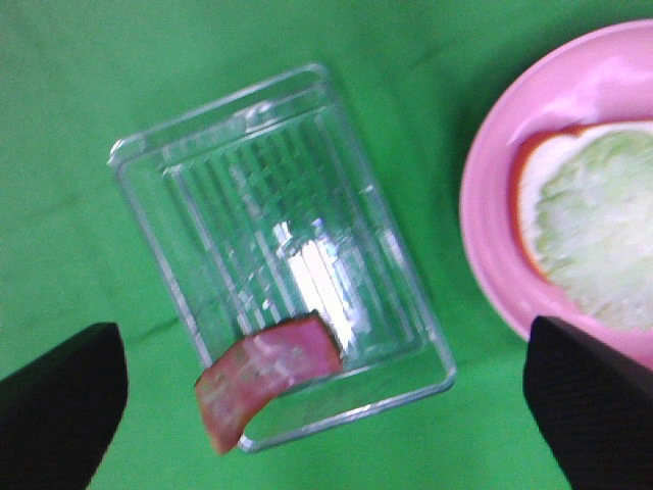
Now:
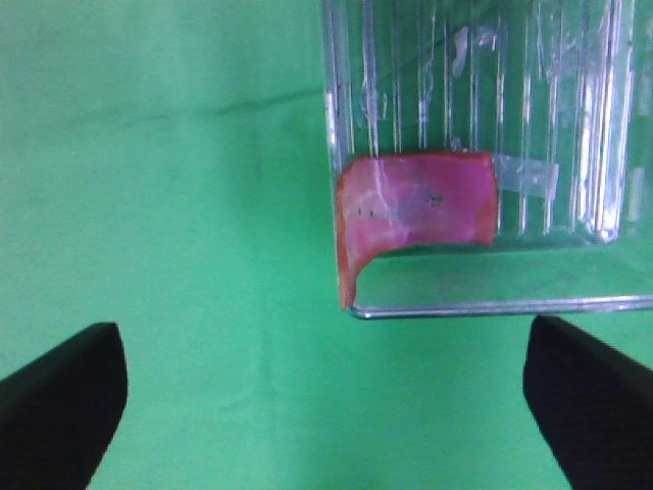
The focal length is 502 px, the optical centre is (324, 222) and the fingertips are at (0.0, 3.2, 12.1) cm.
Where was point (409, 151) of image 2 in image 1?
[270, 326]
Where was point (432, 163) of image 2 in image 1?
[284, 332]
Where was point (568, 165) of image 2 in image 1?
[373, 307]
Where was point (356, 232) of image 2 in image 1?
[242, 393]
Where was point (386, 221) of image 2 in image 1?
[270, 375]
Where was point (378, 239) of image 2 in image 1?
[266, 390]
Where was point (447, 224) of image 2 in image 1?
[311, 364]
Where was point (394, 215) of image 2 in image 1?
[276, 369]
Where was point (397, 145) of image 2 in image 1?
[261, 324]
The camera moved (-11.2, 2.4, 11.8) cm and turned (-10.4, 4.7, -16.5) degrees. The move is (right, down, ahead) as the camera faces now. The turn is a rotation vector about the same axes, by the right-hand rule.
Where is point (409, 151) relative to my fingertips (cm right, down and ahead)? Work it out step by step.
Match in image 1: (270, 326)
Lens distortion: small
With the camera's turn undone = (270, 326) rotated by (10.4, -4.7, 16.5) degrees = (215, 210)
Disparity in x = 215 - 409 = -194 px
Pixels from centre = 215 - 324 = -109 px
Depth = (focal length * move right - pixels from centre * move ahead) / disparity = (502 * (-11.2) - (-109) * 11.8) / (-194) = (-5622.4 - (-1286.2)) / (-194) = -4336.2 / (-194) = 22.4 cm
Right of the camera = (x - centre x) * depth / focal length = (409 - 324) * 22.4 / 502 = 3.8 cm
Down from the camera = (y - centre y) * depth / focal length = (151 - 222) * 22.4 / 502 = -3.2 cm
Offset = (right, down, depth) - fingertips = (3.8, -3.2, 22.4) - (0.0, 3.2, 12.1) = (3.8, -6.4, 10.3) cm
If I closed now, would that point be between the fingertips? no
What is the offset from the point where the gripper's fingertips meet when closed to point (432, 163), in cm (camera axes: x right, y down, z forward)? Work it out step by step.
Match in image 1: (284, 332)
Lens distortion: small
With the camera's turn undone = (284, 332) rotated by (10.4, -4.7, 16.5) degrees = (227, 220)
Disparity in x = 227 - 432 = -205 px
Pixels from centre = 227 - 324 = -97 px
Depth = (focal length * move right - pixels from centre * move ahead) / disparity = (502 * (-11.2) - (-97) * 11.8) / (-205) = (-5622.4 - (-1144.6)) / (-205) = -4477.8 / (-205) = 21.8 cm
Right of the camera = (x - centre x) * depth / focal length = (432 - 324) * 21.8 / 502 = 4.7 cm
Down from the camera = (y - centre y) * depth / focal length = (163 - 222) * 21.8 / 502 = -2.6 cm
Offset = (right, down, depth) - fingertips = (4.7, -2.6, 21.8) - (0.0, 3.2, 12.1) = (4.7, -5.8, 9.7) cm
If I closed now, would that point be between the fingertips? no
